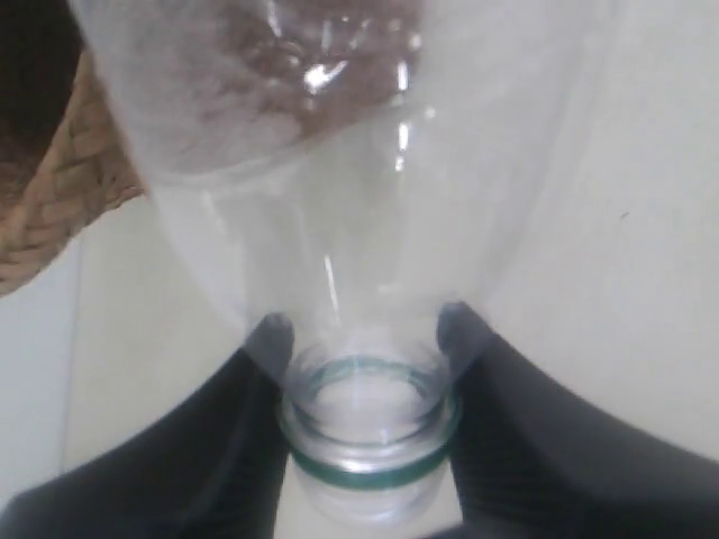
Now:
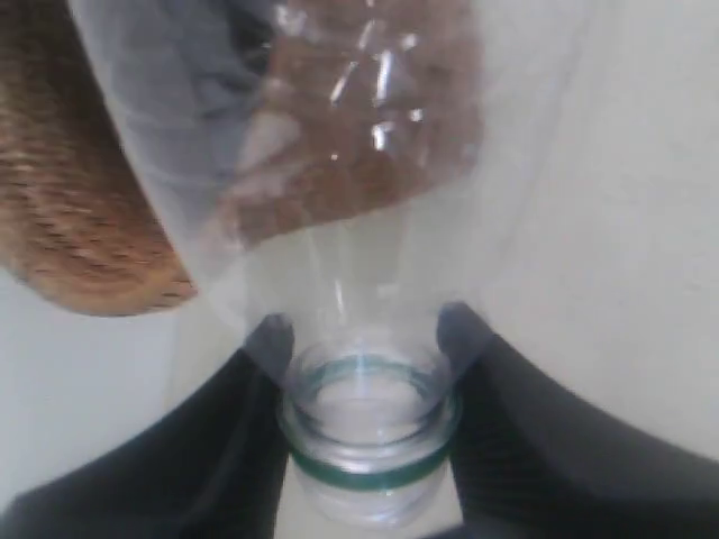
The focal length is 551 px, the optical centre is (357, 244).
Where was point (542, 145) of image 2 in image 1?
[456, 67]
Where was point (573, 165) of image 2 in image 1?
[490, 89]
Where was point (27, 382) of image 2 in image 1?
out of view
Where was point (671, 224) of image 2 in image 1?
[591, 148]
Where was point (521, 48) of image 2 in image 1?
out of view
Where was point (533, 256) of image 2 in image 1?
[451, 191]
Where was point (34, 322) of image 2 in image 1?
out of view
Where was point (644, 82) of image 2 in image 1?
out of view
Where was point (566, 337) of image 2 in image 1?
[488, 274]
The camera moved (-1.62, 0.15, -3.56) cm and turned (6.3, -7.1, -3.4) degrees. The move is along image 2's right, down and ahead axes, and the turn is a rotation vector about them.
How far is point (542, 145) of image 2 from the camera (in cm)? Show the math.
Match in image 1: (456, 67)
Lens distortion: small
Corrected for the turn = (456, 67) rotated by (-6.3, 7.1, 3.4) degrees = (533, 136)
Parallax in x = 533 - 542 = -9 px, too small to triangulate
Estimated depth ≈ 36.0 cm
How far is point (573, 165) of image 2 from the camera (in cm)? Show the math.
Match in image 1: (490, 89)
Lens distortion: small
Corrected for the turn = (490, 89) rotated by (-6.3, 7.1, 3.4) degrees = (568, 158)
Parallax in y = 158 - 165 = -7 px, too small to triangulate
Estimated depth ≈ 35.3 cm
